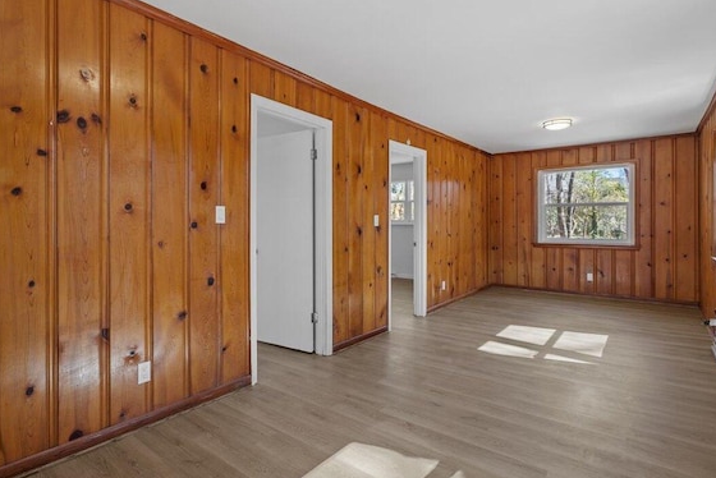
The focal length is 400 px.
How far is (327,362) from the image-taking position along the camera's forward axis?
3.42m

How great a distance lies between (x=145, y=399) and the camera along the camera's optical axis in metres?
2.29

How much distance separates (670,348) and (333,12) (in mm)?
4112

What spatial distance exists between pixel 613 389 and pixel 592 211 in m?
4.25

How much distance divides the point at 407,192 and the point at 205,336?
21.7 feet

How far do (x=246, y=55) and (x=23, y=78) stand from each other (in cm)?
136

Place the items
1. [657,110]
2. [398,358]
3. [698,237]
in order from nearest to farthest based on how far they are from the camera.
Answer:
1. [398,358]
2. [657,110]
3. [698,237]

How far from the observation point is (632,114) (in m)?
4.56

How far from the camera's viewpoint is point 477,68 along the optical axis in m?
3.16

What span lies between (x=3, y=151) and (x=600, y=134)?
633 centimetres

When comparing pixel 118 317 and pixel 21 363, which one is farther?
pixel 118 317

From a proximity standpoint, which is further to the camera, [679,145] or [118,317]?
[679,145]

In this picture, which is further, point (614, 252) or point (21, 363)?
point (614, 252)

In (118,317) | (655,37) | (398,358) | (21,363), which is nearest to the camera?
(21,363)

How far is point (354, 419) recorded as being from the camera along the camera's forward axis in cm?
244

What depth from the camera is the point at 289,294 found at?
12.3 feet

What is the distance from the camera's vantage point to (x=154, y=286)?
231 centimetres

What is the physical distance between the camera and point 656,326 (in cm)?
464

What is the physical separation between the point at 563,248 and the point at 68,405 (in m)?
6.61

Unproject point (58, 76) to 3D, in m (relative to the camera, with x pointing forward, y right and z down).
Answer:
(1.89, -1.46, -0.80)

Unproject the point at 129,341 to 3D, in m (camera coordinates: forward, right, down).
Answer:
(2.21, -1.27, 0.57)

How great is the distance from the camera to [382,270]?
4363 mm

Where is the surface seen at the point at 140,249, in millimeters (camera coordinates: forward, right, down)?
(2240, -1237, 60)
